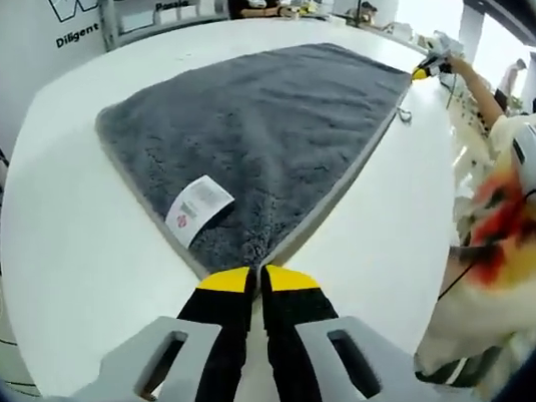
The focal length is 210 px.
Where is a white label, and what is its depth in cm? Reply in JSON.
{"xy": [197, 208], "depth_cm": 14.7}
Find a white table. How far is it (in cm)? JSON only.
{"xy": [81, 255], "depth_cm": 12.0}
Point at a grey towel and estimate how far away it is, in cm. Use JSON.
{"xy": [272, 124], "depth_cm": 22.6}
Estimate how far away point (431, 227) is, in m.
0.146
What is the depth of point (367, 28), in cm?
240.9
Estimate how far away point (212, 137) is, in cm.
20.6
